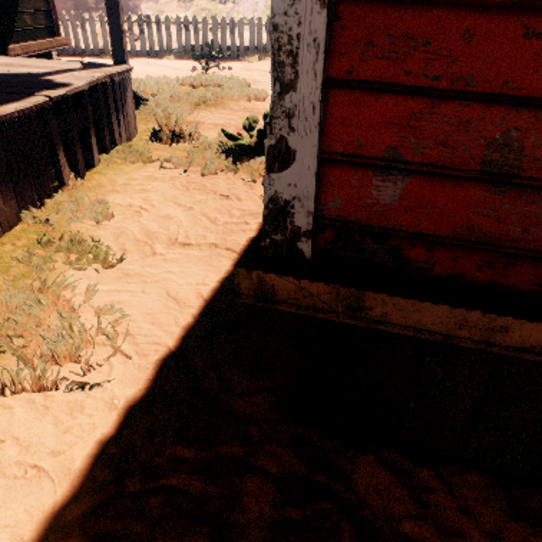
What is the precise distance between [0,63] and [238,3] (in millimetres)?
21805

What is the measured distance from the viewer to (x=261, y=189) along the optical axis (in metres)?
4.75

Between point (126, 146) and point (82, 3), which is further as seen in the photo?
point (82, 3)

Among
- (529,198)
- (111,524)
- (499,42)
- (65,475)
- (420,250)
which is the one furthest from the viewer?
(65,475)

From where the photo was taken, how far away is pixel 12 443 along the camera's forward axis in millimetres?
2069

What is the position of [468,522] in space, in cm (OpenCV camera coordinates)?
(80, 102, 182)

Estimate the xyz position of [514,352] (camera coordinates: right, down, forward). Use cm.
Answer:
(77, 26, 144)

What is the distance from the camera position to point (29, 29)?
6.86 m

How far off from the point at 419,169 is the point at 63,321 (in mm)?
2219

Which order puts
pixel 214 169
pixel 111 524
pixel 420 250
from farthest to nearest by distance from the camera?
pixel 214 169 > pixel 111 524 > pixel 420 250

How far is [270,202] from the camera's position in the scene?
1513mm

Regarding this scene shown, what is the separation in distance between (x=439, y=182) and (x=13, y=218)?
3.62 m

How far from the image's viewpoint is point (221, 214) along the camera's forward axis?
14.0ft

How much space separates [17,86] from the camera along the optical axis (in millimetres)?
4310

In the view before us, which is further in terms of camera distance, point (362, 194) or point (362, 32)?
point (362, 194)

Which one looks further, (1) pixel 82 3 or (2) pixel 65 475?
(1) pixel 82 3

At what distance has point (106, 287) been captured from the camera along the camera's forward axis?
316 cm

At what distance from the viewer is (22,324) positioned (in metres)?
2.77

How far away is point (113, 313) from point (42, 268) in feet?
2.51

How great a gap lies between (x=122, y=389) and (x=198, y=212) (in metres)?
2.21

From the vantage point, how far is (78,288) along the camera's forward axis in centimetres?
313

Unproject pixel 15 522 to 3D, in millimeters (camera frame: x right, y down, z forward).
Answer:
(-984, 970, 1771)

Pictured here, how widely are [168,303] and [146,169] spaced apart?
262 cm
